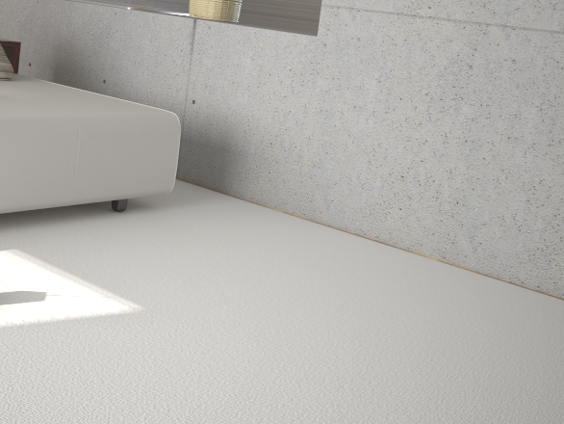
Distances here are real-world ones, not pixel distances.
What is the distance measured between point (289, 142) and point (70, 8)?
7.06ft

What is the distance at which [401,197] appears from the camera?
174 inches

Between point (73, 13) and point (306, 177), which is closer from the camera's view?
point (306, 177)

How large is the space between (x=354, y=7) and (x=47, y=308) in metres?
2.36

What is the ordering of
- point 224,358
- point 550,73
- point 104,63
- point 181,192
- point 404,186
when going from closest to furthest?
point 224,358
point 550,73
point 404,186
point 181,192
point 104,63

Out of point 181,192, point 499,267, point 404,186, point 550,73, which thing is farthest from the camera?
point 181,192

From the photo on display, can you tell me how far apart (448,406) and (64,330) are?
1241mm

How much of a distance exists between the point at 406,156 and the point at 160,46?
6.28 ft

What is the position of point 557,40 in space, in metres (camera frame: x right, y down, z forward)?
(1.25, -0.77, 3.82)

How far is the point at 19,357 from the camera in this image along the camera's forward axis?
102 inches

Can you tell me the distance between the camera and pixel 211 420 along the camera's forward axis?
7.83 ft

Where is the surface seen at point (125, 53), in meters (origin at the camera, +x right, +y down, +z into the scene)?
(-1.05, -1.05, 5.59)

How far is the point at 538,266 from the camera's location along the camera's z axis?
4006 millimetres

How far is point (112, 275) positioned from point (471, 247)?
5.81 ft

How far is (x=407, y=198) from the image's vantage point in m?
4.39

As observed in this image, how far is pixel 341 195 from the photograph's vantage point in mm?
4640

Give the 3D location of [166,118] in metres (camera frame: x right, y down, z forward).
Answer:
(-0.60, -0.49, 4.41)

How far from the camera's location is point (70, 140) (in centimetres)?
391

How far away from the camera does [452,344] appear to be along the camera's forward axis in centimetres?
320

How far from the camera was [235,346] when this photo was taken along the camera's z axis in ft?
9.53

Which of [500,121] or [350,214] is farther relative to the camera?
[350,214]

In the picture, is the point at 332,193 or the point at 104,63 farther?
the point at 104,63

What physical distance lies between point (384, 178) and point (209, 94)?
4.32ft
